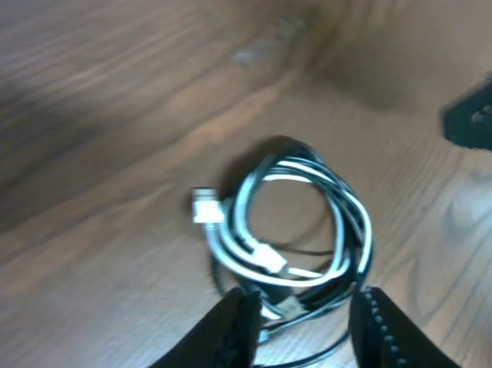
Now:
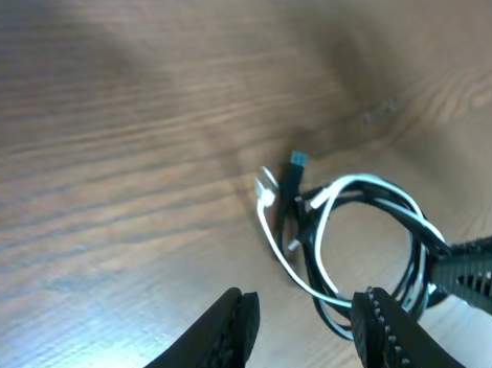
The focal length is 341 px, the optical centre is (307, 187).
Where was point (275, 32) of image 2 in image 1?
out of view
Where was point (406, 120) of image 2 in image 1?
[316, 39]
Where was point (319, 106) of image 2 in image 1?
[154, 67]
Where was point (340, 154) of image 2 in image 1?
[214, 122]
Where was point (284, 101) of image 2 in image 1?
[85, 82]
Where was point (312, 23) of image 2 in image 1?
out of view
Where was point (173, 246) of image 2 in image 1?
out of view
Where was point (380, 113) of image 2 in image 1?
[268, 43]
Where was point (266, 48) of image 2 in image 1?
[23, 14]
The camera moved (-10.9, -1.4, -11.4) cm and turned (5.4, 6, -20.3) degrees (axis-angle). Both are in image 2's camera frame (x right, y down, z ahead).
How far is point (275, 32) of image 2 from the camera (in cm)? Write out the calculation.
Match in image 1: out of view, so can't triangulate
Depth ≈ 31.8 cm
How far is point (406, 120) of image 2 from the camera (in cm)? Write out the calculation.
Match in image 1: (316, 39)
Lens distortion: small
Without the rotation = (316, 39) rotated by (-5.4, -6, 20.3) degrees = (325, 81)
Shift in x = 325 - 406 = -81 px
Pixels from centre = 325 - 307 = 18 px
Depth = (focal length * move right - pixels from centre * move ahead) / shift = (341 * (-10.9) - 18 * (-11.4)) / (-81) = (-3716.9 - (-205.2)) / (-81) = -3511.7 / (-81) = 43.4 cm
